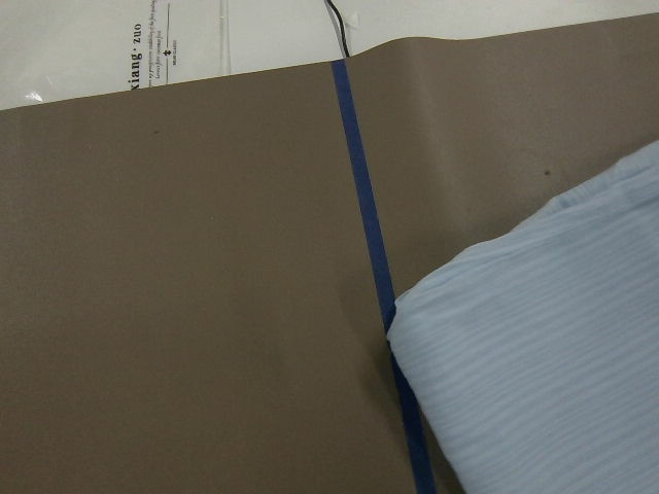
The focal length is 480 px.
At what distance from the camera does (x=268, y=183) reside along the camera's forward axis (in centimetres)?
31.9

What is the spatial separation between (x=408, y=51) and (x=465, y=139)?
0.080 m

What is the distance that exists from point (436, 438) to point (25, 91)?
0.485 meters

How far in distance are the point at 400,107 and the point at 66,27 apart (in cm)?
37.8

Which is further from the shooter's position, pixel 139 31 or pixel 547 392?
pixel 139 31

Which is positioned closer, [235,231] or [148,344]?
[148,344]

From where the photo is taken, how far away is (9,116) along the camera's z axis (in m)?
0.343

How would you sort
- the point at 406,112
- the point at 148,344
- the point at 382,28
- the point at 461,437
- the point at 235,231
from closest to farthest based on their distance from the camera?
the point at 461,437 → the point at 148,344 → the point at 235,231 → the point at 406,112 → the point at 382,28

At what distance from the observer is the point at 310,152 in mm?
326

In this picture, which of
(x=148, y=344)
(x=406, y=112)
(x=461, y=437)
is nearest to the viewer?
(x=461, y=437)

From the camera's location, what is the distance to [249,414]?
271 millimetres

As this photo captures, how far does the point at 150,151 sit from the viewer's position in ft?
1.083

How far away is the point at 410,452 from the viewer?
0.857ft

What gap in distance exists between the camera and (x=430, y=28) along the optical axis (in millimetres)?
481

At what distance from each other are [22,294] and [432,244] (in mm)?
259

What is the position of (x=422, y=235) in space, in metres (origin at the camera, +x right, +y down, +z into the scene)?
(0.059, -0.009, 0.303)

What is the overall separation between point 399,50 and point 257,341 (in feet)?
0.749

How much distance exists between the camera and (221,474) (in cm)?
26.0

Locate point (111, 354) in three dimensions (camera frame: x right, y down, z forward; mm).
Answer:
(-130, 62, 284)

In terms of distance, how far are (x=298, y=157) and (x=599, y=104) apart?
213 mm

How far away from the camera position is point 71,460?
0.869ft

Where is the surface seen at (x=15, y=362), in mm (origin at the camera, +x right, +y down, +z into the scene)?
(-187, 67, 284)

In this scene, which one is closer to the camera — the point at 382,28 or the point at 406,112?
the point at 406,112
